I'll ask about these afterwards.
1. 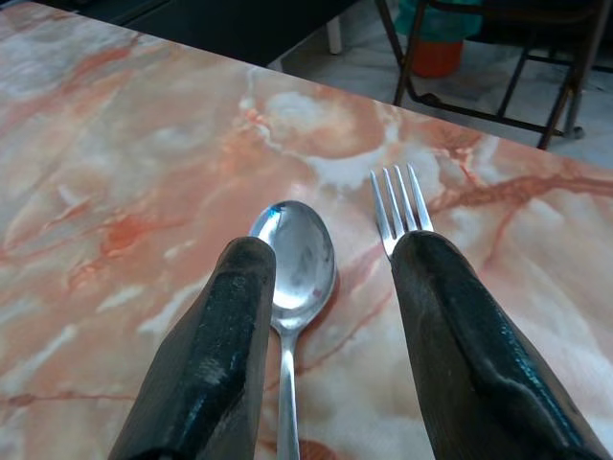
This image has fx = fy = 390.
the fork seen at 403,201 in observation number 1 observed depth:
19.3 cm
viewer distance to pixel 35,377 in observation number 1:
17.1 cm
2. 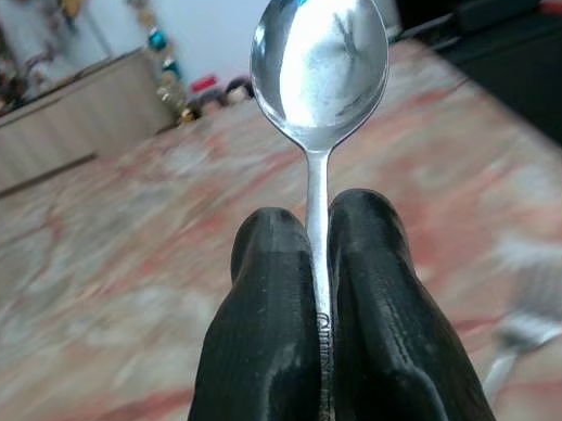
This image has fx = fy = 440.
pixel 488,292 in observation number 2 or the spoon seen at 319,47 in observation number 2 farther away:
Pixel 488,292 in observation number 2
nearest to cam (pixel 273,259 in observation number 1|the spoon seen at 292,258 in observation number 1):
Pixel 273,259 in observation number 1
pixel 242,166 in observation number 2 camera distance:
57.3 cm
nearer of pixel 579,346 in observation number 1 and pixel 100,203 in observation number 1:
Pixel 579,346 in observation number 1
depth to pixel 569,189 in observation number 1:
18.0 cm
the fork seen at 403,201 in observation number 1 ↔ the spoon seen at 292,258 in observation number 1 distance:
6.7 cm
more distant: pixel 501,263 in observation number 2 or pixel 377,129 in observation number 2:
Pixel 377,129 in observation number 2
